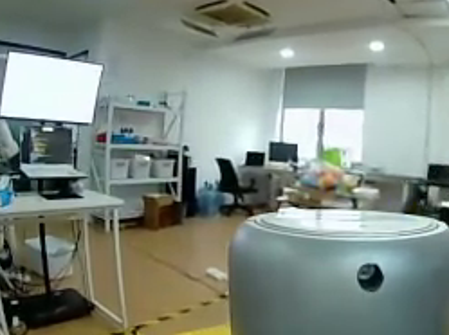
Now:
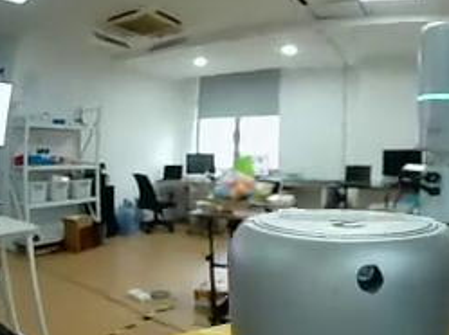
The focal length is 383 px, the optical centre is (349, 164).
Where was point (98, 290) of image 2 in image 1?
[175, 267]
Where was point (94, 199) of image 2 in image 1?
[176, 179]
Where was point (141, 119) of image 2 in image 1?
[226, 106]
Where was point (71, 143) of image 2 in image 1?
[155, 124]
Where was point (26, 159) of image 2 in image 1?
[109, 137]
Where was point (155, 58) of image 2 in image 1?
[242, 48]
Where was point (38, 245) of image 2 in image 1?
[120, 220]
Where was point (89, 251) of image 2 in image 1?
[167, 228]
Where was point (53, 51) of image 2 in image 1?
[139, 37]
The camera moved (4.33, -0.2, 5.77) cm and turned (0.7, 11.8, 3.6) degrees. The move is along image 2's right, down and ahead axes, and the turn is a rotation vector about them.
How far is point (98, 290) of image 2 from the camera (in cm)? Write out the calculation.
Same point in image 1: (175, 267)
Lens distortion: too large to triangulate
Depth: about 245.2 cm
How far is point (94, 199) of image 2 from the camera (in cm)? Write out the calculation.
Same point in image 1: (176, 179)
Lens distortion: too large to triangulate
Depth: about 399.2 cm
